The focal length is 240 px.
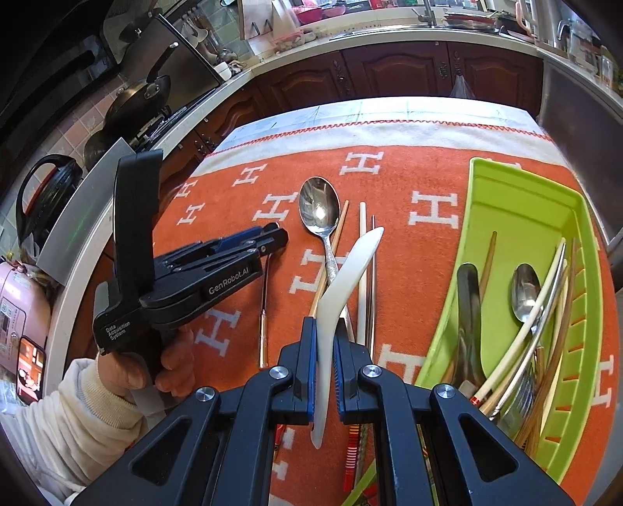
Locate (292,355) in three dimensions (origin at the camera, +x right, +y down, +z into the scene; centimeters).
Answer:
(-1.2, 3.6, 9.2)

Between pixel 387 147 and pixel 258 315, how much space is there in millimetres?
247

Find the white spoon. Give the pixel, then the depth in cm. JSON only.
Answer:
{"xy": [342, 280], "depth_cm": 11.3}

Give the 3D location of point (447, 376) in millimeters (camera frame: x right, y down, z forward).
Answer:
(82, 71, 129)

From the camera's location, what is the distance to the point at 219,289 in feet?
0.439

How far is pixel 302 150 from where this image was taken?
0.325 meters

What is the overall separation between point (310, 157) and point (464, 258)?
239 mm

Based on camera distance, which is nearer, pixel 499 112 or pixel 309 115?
pixel 499 112

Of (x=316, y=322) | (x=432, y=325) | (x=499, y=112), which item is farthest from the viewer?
(x=499, y=112)

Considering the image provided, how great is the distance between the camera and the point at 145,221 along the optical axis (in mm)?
106

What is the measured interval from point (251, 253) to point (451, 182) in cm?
20.5

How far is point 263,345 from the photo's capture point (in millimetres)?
185

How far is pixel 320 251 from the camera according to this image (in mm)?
217

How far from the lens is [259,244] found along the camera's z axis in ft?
0.643

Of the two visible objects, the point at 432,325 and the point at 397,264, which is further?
the point at 397,264

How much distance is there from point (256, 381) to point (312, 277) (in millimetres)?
137

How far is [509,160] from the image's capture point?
200mm

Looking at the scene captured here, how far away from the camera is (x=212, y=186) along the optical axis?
14.37 inches
